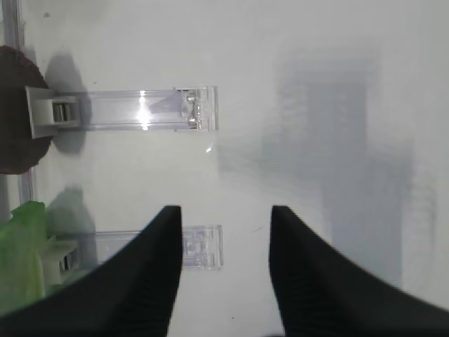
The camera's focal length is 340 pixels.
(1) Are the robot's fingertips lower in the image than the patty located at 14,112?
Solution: Yes.
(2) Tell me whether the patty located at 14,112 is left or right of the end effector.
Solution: left
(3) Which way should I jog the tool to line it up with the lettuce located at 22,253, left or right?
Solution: left
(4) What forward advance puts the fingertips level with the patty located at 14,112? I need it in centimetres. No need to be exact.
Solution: 13
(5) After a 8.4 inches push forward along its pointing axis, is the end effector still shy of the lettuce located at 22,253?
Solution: No.
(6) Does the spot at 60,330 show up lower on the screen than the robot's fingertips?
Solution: Yes.
